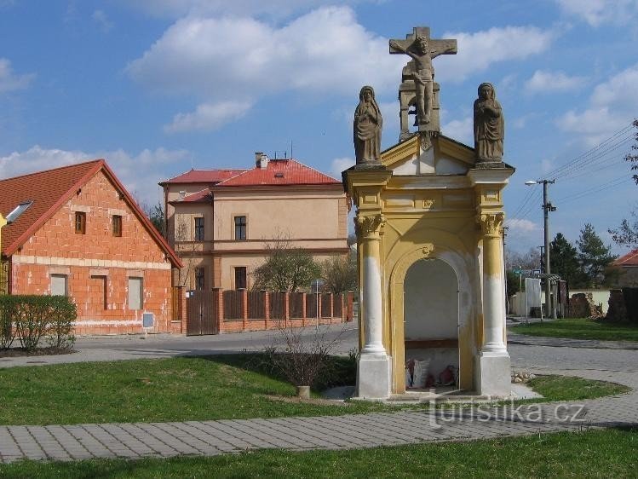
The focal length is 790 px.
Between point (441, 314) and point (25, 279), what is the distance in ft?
64.2

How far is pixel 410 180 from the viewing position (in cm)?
1516

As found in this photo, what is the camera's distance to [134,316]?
115ft

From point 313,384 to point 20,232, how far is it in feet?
66.4

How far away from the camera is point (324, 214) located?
195 ft

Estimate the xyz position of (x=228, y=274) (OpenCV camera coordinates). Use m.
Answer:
(-6.86, 2.69, 59.88)

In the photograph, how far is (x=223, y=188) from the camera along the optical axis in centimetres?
6029

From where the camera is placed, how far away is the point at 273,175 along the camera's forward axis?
6144 centimetres

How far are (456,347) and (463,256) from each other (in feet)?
9.18

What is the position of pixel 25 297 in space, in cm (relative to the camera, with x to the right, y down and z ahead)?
(-759, 151, 2041)

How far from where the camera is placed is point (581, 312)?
51.4 metres

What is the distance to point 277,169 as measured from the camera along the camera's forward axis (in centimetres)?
6285

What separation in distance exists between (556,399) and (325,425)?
4.68 metres

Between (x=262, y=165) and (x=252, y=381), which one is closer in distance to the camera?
(x=252, y=381)

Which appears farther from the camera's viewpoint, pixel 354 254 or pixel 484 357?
pixel 354 254

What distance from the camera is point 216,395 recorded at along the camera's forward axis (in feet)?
44.1

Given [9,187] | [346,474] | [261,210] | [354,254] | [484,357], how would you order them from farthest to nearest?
[354,254], [261,210], [9,187], [484,357], [346,474]

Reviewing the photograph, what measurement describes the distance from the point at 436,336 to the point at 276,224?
43083 millimetres

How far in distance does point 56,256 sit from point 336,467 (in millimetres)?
26826

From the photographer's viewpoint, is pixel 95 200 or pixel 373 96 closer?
pixel 373 96

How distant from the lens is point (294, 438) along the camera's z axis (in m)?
9.49

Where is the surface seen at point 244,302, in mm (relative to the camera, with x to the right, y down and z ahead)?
(-3869, 3313, 41127)

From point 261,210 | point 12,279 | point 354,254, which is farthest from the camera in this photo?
point 354,254
